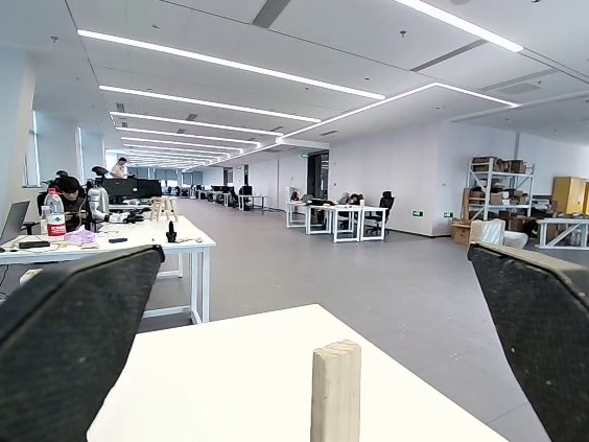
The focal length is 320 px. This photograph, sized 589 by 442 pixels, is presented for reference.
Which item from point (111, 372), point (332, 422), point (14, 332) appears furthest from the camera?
point (332, 422)

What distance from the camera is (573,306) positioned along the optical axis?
0.191ft

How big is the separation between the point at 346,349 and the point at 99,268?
0.210 m

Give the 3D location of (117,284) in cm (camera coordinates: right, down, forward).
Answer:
(-4.3, 1.6, 8.0)

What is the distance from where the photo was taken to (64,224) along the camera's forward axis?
1788 millimetres

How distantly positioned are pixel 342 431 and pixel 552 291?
231 millimetres

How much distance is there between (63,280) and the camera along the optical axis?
6.4 centimetres

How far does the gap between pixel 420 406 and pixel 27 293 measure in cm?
58.8

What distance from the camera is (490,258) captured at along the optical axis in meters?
0.084

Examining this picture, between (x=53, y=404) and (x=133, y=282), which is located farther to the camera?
(x=133, y=282)

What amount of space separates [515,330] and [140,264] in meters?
0.100

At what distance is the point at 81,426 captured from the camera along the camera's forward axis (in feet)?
0.219

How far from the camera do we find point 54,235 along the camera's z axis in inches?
69.64

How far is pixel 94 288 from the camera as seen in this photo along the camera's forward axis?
7.1 cm

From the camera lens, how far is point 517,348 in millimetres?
74

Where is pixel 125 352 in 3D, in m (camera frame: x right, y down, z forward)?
(-0.045, 0.035, 0.086)

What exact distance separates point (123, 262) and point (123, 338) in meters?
0.019

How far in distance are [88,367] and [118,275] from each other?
0.070ft

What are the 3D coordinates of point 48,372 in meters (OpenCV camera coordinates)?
(-0.044, 0.027, 0.058)

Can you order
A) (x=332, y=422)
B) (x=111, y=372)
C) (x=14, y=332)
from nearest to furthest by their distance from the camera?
(x=14, y=332), (x=111, y=372), (x=332, y=422)

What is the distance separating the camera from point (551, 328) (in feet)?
0.208
